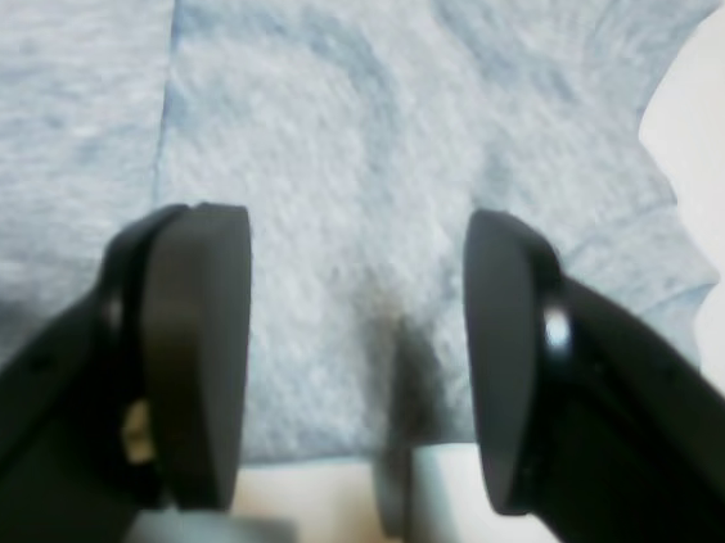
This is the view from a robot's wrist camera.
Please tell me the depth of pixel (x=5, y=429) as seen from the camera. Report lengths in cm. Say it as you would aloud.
Seven centimetres
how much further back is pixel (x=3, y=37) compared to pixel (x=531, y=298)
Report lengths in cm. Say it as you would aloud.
Seven centimetres
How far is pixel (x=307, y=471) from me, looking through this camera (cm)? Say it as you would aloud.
Sixteen centimetres
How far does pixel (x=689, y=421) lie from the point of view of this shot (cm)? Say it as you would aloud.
Seven centimetres
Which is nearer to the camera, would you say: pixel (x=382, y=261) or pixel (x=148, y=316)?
Pixel (x=148, y=316)
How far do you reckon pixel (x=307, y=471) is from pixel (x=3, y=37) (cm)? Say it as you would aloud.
Twelve centimetres
